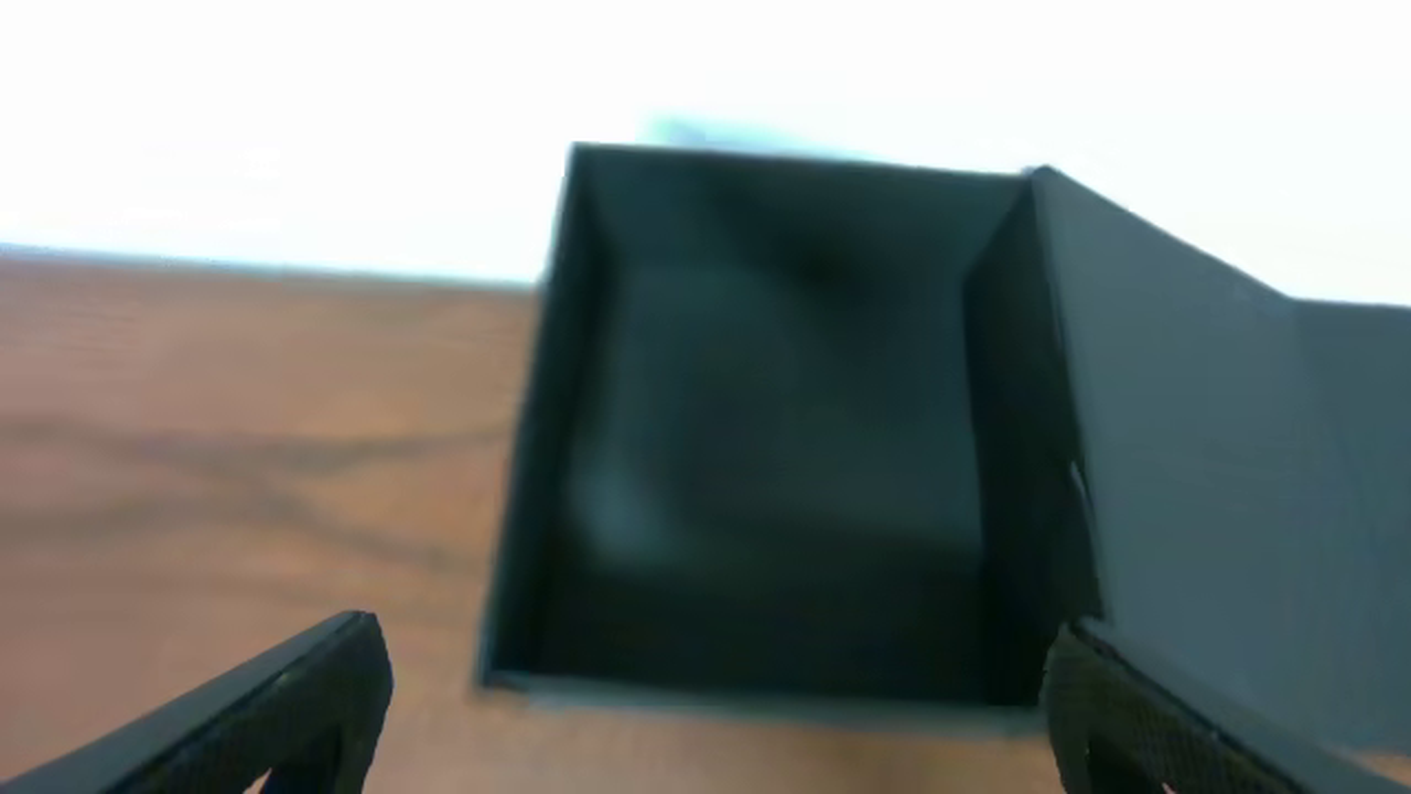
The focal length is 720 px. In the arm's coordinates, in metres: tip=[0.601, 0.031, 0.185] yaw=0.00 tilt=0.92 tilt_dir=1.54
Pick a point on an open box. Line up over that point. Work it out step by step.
Open box: pixel (770, 442)
Where the gripper would land: (682, 716)
Error right in the picture ≈ 0.035 m
Error up in the picture ≈ 0.111 m
Picture right, in the arm's axes = (cos(yaw), sin(yaw)) = (cos(0.00), sin(0.00)) = (1.000, 0.000)
Picture up, in the arm's axes = (-sin(yaw), cos(yaw)) = (0.000, 1.000)
Move = error right × picture right + error up × picture up = 0.035 × (1.000, 0.000) + 0.111 × (0.000, 1.000) = (0.035, 0.111) m
Goal = tip + move = (0.601, 0.031) + (0.035, 0.111) = (0.636, 0.142) m
Distance to move = √(0.035² + 0.111²) = 0.116 m
Already lined up (within 0.02 m)? 0.116 ≥ 0.02, so no
